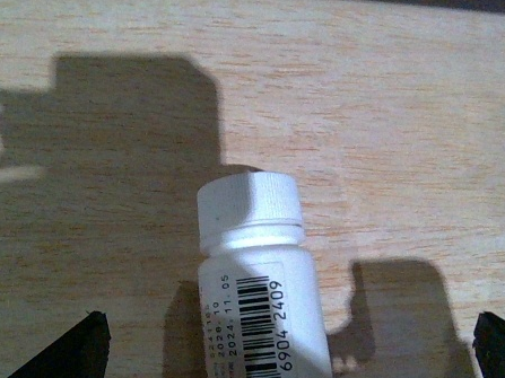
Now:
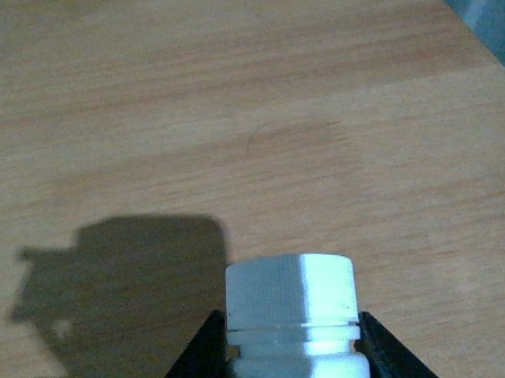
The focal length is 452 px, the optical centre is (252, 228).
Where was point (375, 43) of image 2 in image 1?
out of view
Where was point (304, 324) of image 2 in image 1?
moved
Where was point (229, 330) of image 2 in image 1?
on the gripper
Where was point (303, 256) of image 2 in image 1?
moved
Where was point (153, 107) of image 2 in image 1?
out of view
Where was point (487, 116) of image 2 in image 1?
out of view
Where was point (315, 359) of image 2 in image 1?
moved
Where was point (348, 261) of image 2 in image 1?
moved
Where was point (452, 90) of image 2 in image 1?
out of view
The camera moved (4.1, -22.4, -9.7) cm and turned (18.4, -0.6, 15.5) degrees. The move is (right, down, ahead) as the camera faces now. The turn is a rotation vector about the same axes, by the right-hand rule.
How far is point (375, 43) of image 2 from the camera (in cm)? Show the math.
Same point in image 1: out of view, so can't triangulate
Estimated depth ≈ 23.1 cm
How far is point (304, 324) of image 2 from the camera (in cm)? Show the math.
Same point in image 1: it moved, so can't triangulate
Estimated depth ≈ 8.1 cm
